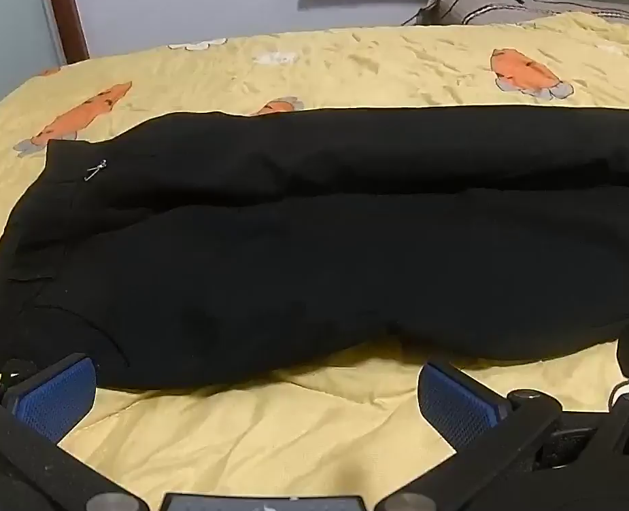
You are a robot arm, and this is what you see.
**Question:** Which one is more in the foreground, the spot at x=513, y=248 or the spot at x=483, y=316?
**Answer:** the spot at x=483, y=316

**Question:** Looking from the camera, how much further away is the spot at x=405, y=173 than the spot at x=396, y=333?
**Answer:** 4.6 inches

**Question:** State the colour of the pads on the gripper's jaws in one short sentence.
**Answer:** The pads on the gripper's jaws are blue.

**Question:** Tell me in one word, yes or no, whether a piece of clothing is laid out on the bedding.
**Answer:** Yes

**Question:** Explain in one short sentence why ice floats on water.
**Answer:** Ice floats because it is less dense than liquid water.

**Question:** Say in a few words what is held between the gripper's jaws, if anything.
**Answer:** Nothing, the jaws are empty.

**Question:** Less than 14 inches from the camera: is that where the quilt at x=270, y=424 is? True or false?
**Answer:** true

